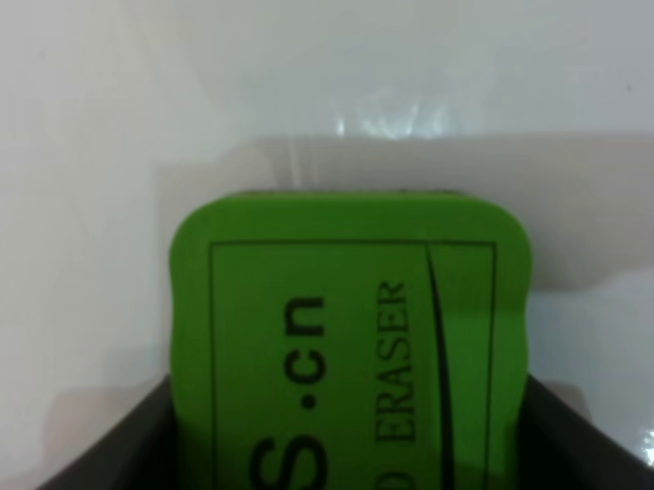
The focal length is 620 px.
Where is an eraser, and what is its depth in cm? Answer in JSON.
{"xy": [347, 348], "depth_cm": 9.6}
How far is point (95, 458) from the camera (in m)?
0.084
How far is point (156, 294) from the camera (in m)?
0.129
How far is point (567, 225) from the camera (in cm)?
12.3
